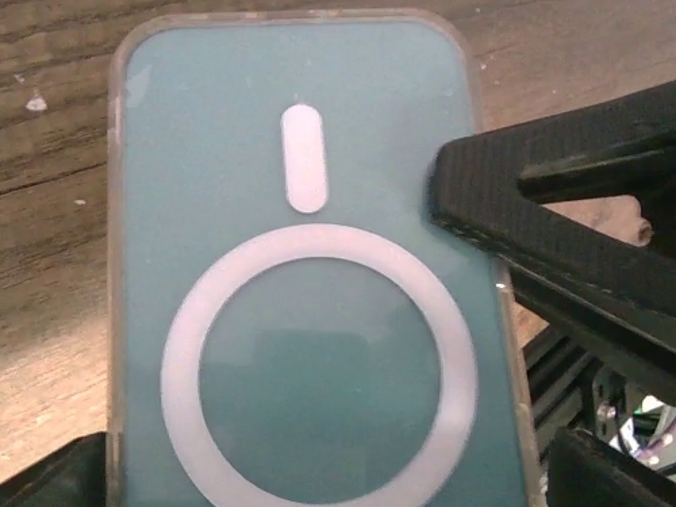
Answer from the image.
**the spot at pixel column 433, row 204 further than 10 inches from cam
Write 1 for yes and 0 for no.**
0

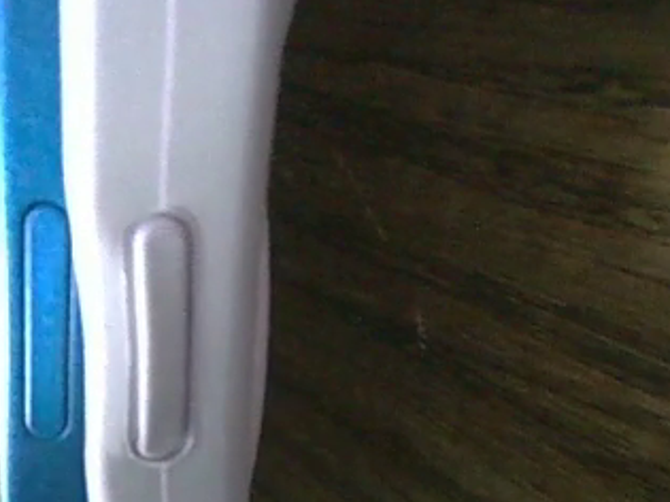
**the spot at pixel column 286, row 126 further than 9 inches from cam
Write 1 for yes and 0 for no.**
0

